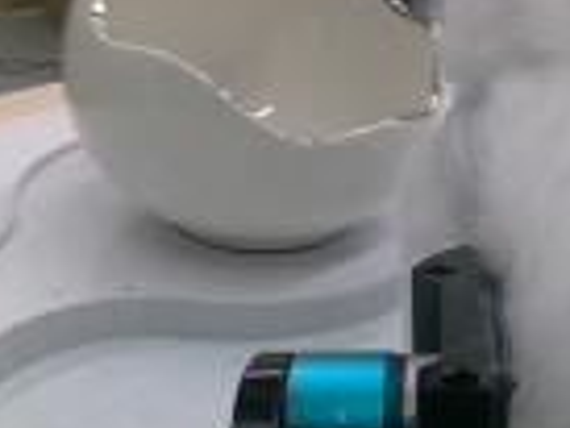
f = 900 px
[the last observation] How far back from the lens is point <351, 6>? 377 mm.
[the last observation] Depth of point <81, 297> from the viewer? 311 mm.
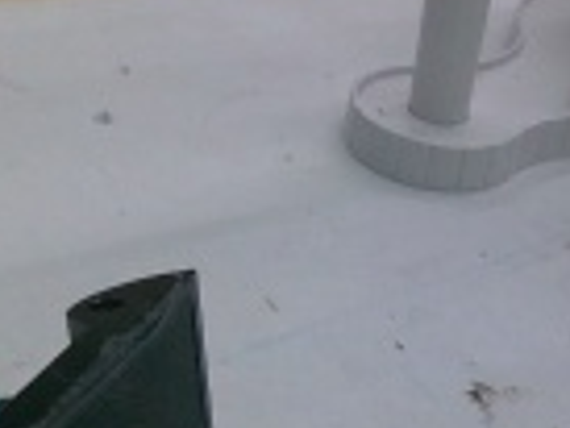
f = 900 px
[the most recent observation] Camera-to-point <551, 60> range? 341 mm.
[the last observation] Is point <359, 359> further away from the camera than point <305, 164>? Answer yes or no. No.
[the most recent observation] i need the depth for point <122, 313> 93 mm.
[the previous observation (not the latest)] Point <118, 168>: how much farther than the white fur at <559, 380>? 236 mm.
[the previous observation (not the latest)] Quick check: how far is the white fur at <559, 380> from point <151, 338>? 235 mm.
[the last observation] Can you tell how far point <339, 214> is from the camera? 266 mm.
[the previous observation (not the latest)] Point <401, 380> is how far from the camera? 86 mm.
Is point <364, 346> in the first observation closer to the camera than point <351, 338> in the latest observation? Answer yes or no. No.
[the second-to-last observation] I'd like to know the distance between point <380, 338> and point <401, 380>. 239 mm.
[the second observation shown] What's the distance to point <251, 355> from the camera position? 212 mm.
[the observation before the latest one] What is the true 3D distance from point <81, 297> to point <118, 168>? 47 mm.
